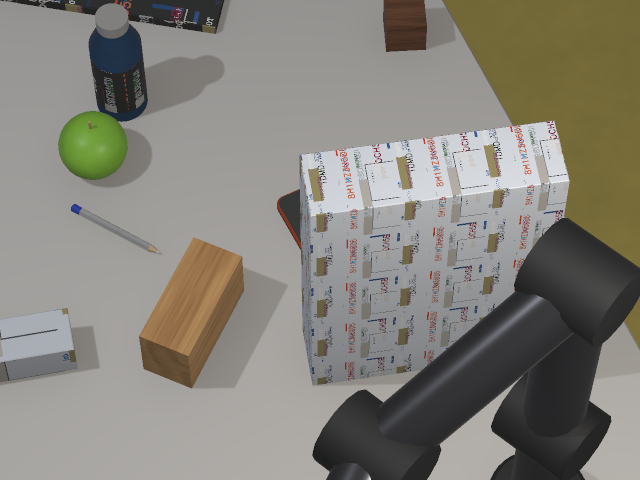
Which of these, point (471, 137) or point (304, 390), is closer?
point (471, 137)

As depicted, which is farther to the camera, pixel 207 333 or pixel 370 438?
pixel 207 333

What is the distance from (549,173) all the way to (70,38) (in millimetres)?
618

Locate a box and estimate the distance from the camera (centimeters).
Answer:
(418, 242), 199.8 centimeters

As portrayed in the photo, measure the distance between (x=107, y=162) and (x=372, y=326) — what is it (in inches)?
12.54

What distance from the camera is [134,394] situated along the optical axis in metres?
2.186

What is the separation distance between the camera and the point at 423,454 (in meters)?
1.817

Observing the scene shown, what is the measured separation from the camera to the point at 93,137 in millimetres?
2254

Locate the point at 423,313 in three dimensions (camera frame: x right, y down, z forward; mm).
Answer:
(89, 63, 2105)

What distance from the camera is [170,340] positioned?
7.030 feet

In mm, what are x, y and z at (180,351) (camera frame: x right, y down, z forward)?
(-121, 97, 2137)

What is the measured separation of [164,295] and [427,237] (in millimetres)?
287

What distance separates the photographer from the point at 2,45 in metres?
2.377

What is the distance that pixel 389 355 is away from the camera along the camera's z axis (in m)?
2.162

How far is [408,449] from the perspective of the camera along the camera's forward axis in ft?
5.955

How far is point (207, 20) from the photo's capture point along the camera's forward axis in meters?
2.377

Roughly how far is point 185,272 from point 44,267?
0.153 meters

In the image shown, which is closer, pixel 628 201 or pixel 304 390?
pixel 304 390

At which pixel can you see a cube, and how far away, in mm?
(404, 25), 2340 mm
